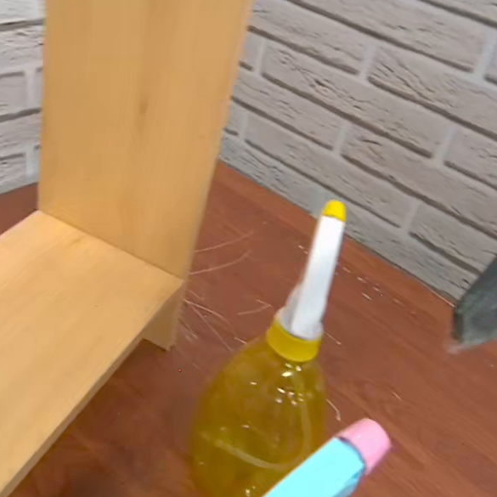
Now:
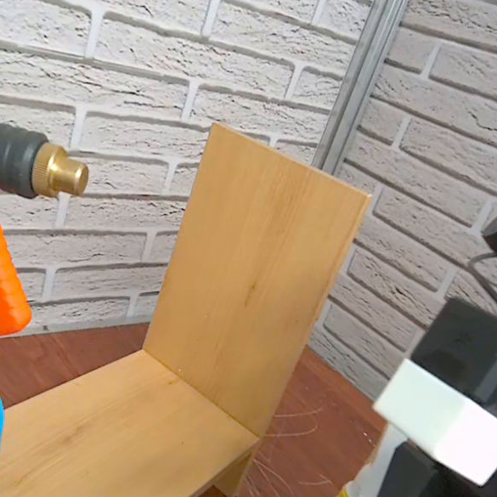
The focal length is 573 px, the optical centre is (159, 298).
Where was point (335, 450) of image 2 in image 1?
[272, 271]
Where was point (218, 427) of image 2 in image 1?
[136, 278]
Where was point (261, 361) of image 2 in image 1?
[170, 193]
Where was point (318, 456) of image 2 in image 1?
[255, 281]
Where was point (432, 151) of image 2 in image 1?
out of view
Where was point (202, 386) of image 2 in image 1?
[113, 237]
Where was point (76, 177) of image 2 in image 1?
out of view
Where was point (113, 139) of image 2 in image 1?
out of view
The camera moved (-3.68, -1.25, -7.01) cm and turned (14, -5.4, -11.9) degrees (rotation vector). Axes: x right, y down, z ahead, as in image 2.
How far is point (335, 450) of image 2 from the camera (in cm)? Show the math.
In image 1: (272, 271)
Lens distortion: small, but non-square pixels can throw off triangulation
Depth by eye ≈ 66.1 cm
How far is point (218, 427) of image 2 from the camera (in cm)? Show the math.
In image 1: (136, 278)
Lens distortion: small, but non-square pixels can throw off triangulation
Depth by eye ≈ 51.3 cm
